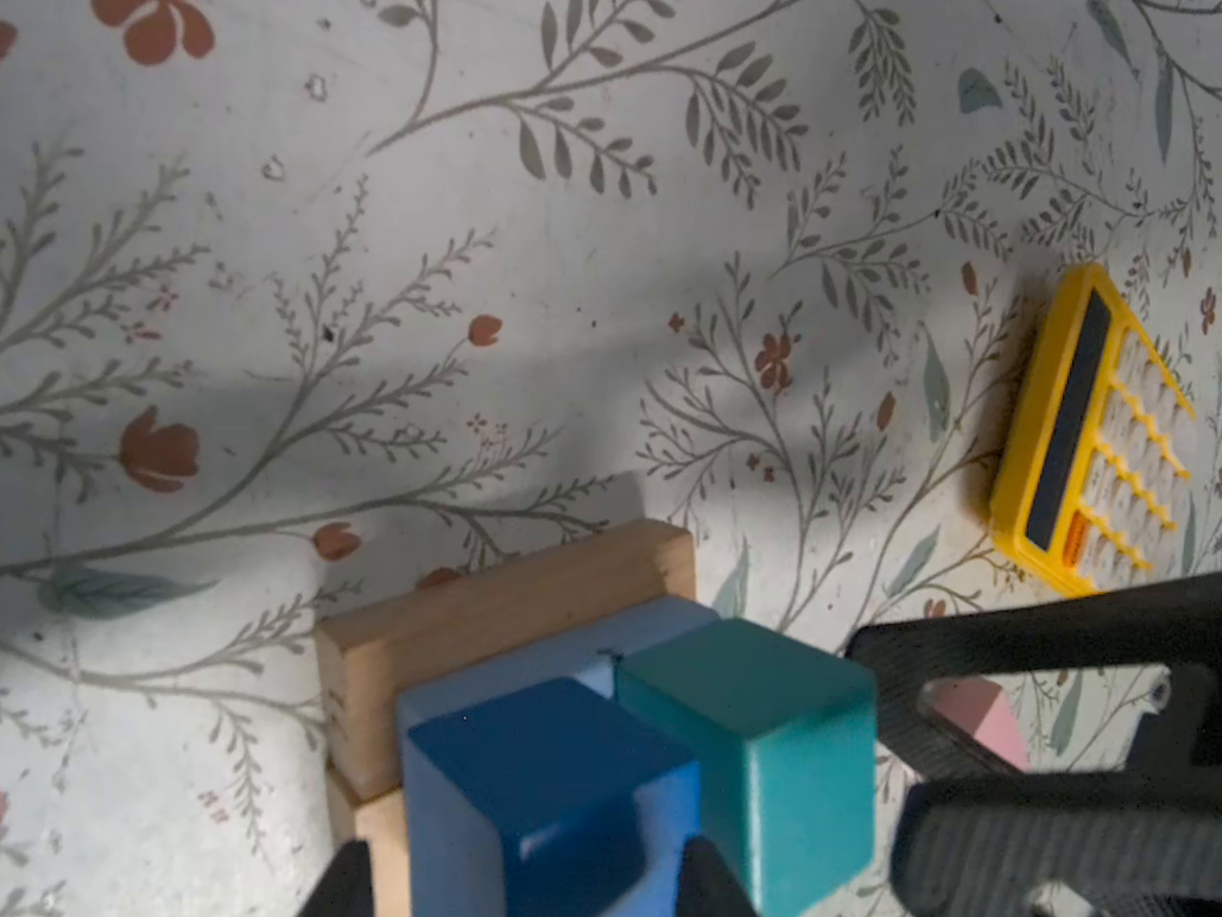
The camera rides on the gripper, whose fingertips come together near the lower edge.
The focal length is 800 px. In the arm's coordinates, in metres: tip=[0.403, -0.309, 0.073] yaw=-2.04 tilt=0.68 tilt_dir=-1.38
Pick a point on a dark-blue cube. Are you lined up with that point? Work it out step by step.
Dark-blue cube: at (549, 794)
Where the gripper would land if lowered vertically: (515, 893)
Gap right in the image ≈ 0.005 m
Gap up in the image ≈ 0.009 m
Image right, in the arm's axes = (cos(yaw), sin(yaw)) = (cos(-2.04), sin(-2.04)) = (-0.452, -0.892)
Image up, in the arm's axes = (-sin(yaw), cos(yaw)) = (0.892, -0.452)
Move = gap right * image right + gap up * image up = 0.005 * (-0.452, -0.892) + 0.009 * (0.892, -0.452) = (0.006, -0.009) m
New position = tip + move = (0.403, -0.309) + (0.006, -0.009) = (0.409, -0.318) m
Length of the move = sqrt(0.006^2 + (-0.009)^2) = 0.011 m
Lined up (within 0.02 m)? 0.011 < 0.02, so yes
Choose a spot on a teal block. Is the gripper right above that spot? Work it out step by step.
Teal block: at (754, 700)
Where the gripper would land if lowered vertically: (515, 893)
Gap right in the image ≈ 0.043 m
Gap up in the image ≈ 0.012 m
Image right, in the arm's axes = (cos(yaw), sin(yaw)) = (cos(-2.04), sin(-2.04)) = (-0.452, -0.892)
Image up, in the arm's axes = (-sin(yaw), cos(yaw)) = (0.892, -0.452)
Move = gap right * image right + gap up * image up = 0.043 * (-0.452, -0.892) + 0.012 * (0.892, -0.452) = (-0.009, -0.044) m
New position = tip + move = (0.403, -0.309) + (-0.009, -0.044) = (0.394, -0.353) m
Length of the move = sqrt((-0.009)^2 + (-0.044)^2) = 0.045 m
Lined up (within 0.02 m)? 0.045 >= 0.02, so no
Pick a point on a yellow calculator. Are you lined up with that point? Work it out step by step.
Yellow calculator: at (1087, 506)
Where the gripper would land if lowered vertically: (515, 893)
Gap right in the image ≈ 0.236 m
Gap up in the image ≈ 0.017 m
Image right, in the arm's axes = (cos(yaw), sin(yaw)) = (cos(-2.04), sin(-2.04)) = (-0.452, -0.892)
Image up, in the arm's axes = (-sin(yaw), cos(yaw)) = (0.892, -0.452)
Move = gap right * image right + gap up * image up = 0.236 * (-0.452, -0.892) + 0.017 * (0.892, -0.452) = (-0.092, -0.218) m
New position = tip + move = (0.403, -0.309) + (-0.092, -0.218) = (0.311, -0.527) m
Length of the move = sqrt((-0.092)^2 + (-0.218)^2) = 0.237 m
Lined up (within 0.02 m)? 0.237 >= 0.02, so no
